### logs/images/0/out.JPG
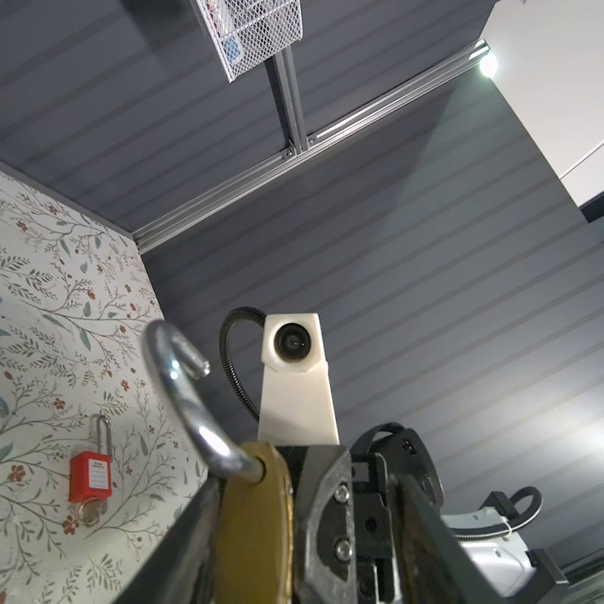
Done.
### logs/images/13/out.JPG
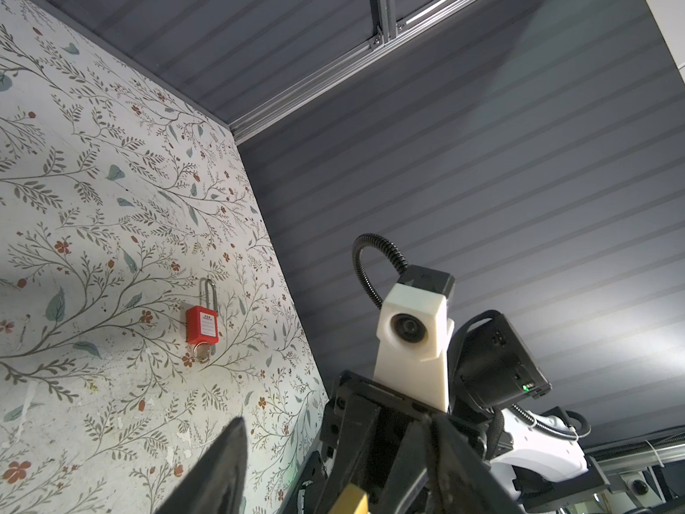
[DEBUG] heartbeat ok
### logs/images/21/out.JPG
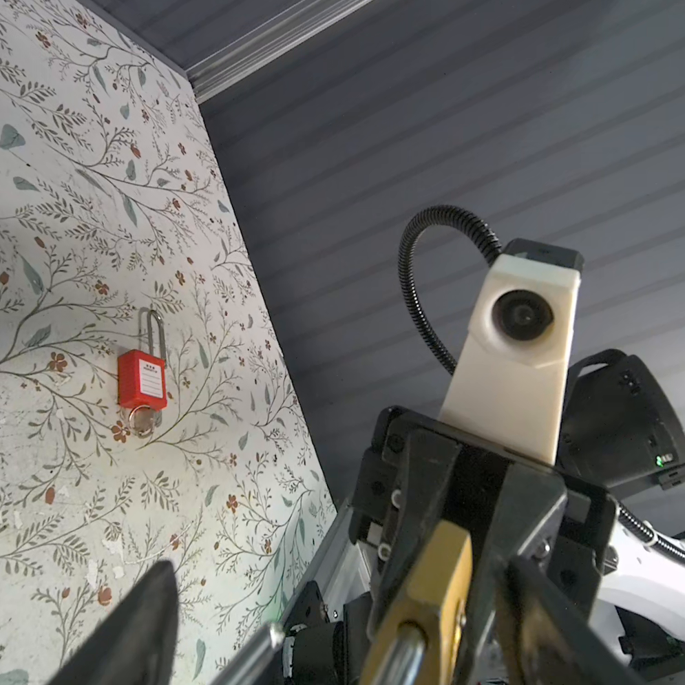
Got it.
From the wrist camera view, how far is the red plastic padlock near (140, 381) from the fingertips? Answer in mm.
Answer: It's 359 millimetres.
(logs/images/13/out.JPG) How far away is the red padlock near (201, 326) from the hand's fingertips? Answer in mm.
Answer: Around 361 millimetres, I'd say.
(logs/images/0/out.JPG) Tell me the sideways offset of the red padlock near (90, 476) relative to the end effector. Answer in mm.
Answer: Just about 237 millimetres left.
